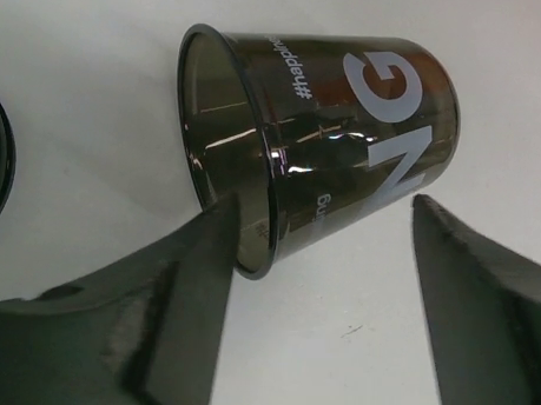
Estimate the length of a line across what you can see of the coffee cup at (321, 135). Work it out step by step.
True size: about 6.7 cm
Edges: (264, 34), (366, 214)
Size in pixels = sqrt((366 - 264)^2 + (214 - 34)^2) = 207 px
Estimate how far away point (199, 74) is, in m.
0.18
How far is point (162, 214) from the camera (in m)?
0.19
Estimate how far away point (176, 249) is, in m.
0.10
